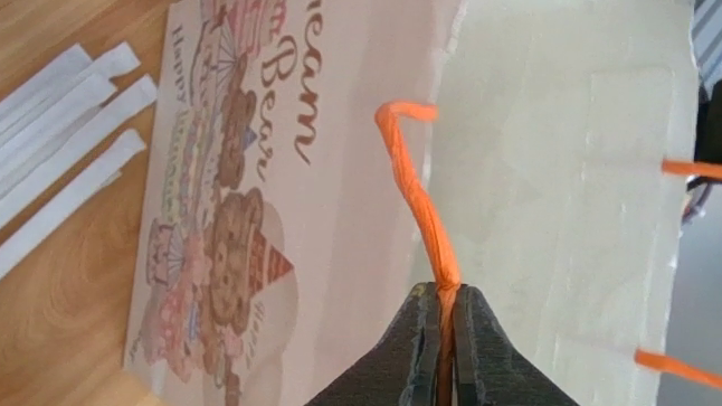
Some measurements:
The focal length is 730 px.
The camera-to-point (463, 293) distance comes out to 13.5 centimetres.
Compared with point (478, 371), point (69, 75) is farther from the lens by 30.7 centimetres.
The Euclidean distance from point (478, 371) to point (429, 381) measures 0.7 centimetres.
